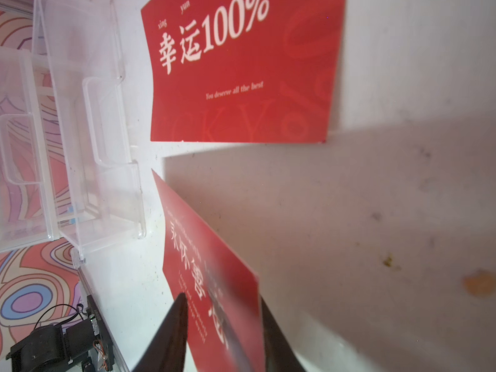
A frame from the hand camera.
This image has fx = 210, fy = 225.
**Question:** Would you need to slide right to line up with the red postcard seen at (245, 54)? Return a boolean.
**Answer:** true

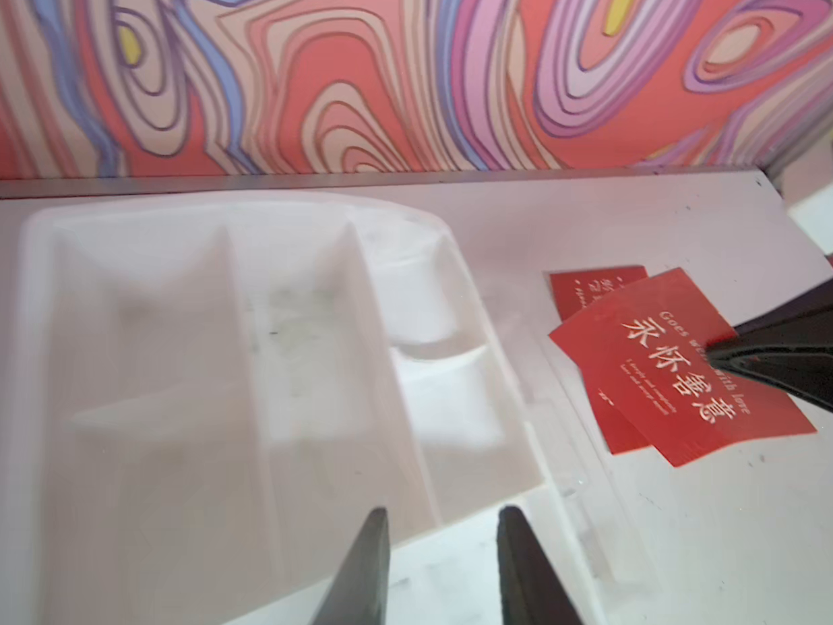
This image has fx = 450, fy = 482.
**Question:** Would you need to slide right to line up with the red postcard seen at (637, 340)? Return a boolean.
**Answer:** true

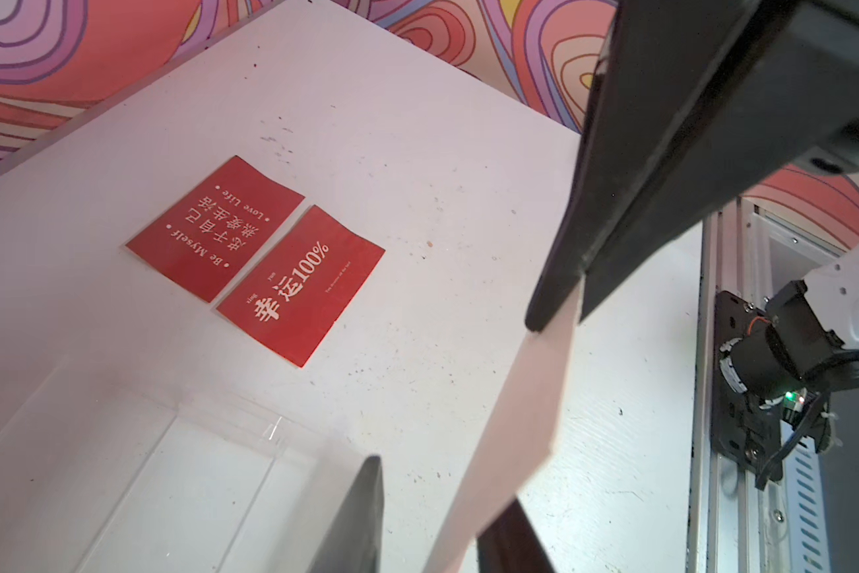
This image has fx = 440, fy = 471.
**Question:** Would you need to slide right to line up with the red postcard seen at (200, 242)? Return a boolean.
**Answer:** false

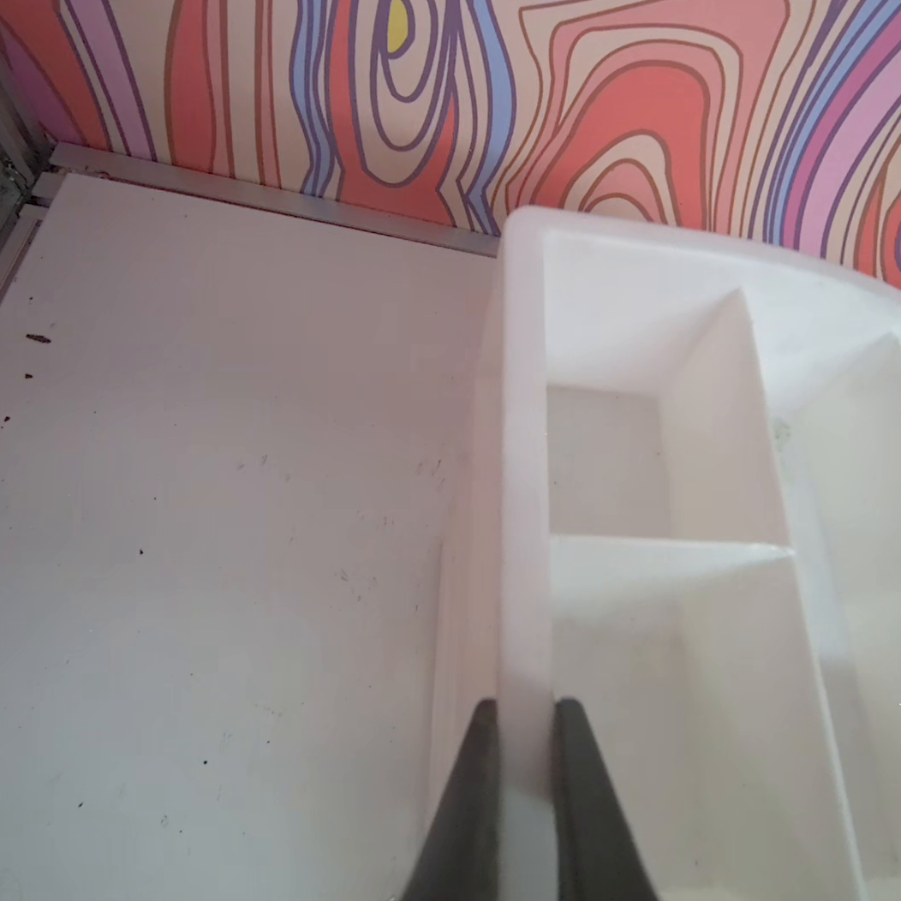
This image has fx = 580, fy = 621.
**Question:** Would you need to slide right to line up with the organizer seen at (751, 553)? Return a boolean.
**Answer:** true

